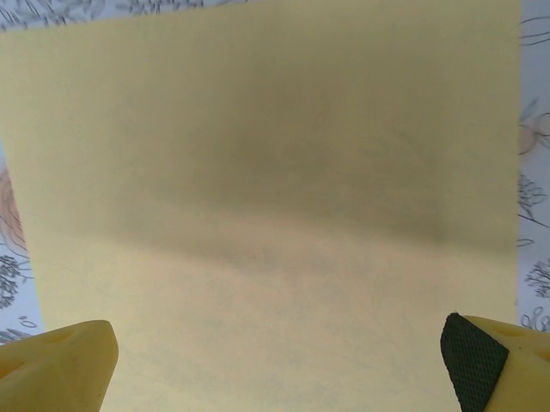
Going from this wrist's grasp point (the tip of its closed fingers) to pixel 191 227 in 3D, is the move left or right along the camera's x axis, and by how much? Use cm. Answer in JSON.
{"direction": "left", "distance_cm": 3.4}

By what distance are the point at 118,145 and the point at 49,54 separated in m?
0.040

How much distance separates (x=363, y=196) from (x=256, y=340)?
0.072 m

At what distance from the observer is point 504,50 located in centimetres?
11.4

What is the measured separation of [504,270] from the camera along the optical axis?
0.418 ft

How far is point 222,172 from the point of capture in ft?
0.409

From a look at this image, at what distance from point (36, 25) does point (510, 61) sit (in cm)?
16.7

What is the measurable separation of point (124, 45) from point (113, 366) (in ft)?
0.347

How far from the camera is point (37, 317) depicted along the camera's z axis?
0.137 metres

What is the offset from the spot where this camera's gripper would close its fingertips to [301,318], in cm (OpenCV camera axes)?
(0.8, 0.9, 4.0)

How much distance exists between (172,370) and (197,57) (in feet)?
0.407

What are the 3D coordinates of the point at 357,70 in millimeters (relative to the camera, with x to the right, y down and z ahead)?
(28, -47, 117)

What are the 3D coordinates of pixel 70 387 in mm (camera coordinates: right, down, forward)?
(-46, 40, 74)

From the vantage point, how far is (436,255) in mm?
127

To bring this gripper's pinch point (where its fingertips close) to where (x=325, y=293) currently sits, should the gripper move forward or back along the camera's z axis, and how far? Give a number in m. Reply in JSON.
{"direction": "forward", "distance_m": 0.038}

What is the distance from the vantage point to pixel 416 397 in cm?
13.7

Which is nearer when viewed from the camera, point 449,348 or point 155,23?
point 449,348

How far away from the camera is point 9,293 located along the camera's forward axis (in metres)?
0.136

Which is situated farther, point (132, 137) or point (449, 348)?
point (132, 137)

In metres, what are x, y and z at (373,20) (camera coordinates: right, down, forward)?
(0.033, -0.064, 0.114)

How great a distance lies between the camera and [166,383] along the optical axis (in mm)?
140

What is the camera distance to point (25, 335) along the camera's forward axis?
13.9 cm

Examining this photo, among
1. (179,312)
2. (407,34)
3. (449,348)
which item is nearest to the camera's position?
(449,348)

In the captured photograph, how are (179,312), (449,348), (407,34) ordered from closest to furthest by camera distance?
1. (449,348)
2. (407,34)
3. (179,312)

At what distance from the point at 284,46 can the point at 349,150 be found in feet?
0.142

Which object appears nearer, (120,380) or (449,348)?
(449,348)

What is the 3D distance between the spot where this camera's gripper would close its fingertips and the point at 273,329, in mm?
44
